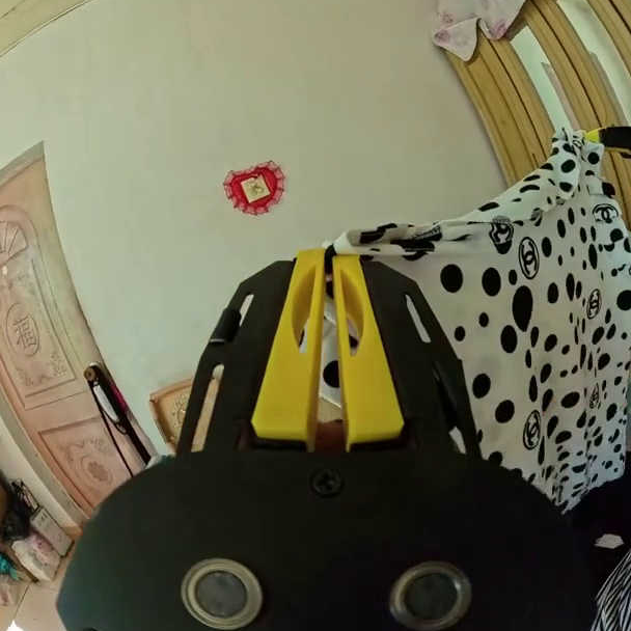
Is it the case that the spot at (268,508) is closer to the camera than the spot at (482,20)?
yes
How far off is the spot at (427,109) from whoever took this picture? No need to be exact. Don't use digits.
four feet
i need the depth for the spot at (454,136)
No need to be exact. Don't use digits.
five feet
